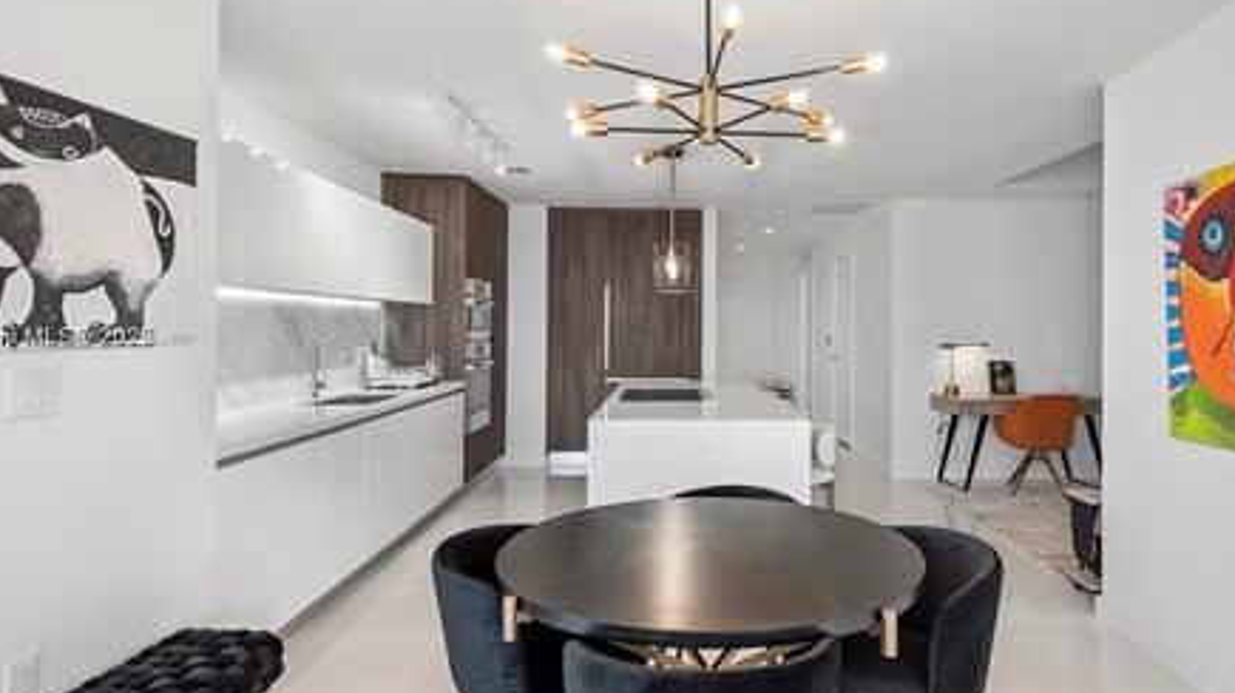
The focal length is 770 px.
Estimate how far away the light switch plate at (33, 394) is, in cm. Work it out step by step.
Opposite edges: (34, 360), (34, 419)
Actual size ≈ 14.9 cm
Size in pixels = 419 − 360 = 59 px
Distance = focal length × actual size ÷ size in pixels = 770 × 14.9 ÷ 59 = 194.5 cm
